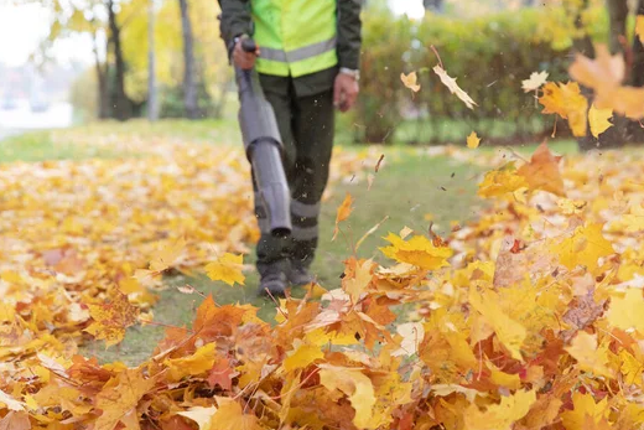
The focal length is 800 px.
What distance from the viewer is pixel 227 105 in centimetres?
2790

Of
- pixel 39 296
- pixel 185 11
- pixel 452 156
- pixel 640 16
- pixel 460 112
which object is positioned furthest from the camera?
pixel 185 11

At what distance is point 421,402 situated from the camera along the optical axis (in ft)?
5.37

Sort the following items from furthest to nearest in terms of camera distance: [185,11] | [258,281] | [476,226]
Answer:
[185,11]
[476,226]
[258,281]

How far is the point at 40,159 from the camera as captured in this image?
33.9ft

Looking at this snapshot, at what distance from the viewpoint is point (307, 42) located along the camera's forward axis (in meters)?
3.13

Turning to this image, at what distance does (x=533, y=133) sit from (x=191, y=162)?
4501mm

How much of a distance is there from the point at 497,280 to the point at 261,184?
144 cm

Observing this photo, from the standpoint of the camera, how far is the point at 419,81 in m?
10.5

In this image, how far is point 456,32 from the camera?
10.9m

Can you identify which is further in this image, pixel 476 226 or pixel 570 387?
pixel 476 226

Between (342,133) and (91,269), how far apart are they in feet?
31.0

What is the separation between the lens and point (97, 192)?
6839 mm

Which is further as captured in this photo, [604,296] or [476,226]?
[476,226]

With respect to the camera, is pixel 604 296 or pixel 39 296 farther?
pixel 39 296

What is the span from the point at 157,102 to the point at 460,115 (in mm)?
14312

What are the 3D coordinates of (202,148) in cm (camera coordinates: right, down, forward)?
(-176, -99, 1183)

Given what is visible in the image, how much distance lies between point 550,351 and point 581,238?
1.09 feet

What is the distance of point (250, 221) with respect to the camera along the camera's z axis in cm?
511

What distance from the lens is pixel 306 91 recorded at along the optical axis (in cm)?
317

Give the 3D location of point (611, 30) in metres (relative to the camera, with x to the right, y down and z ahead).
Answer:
(2.98, -1.90, 8.36)

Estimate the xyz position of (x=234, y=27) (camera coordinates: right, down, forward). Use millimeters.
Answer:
(-326, -697, 2997)

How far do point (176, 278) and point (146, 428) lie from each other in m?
2.02
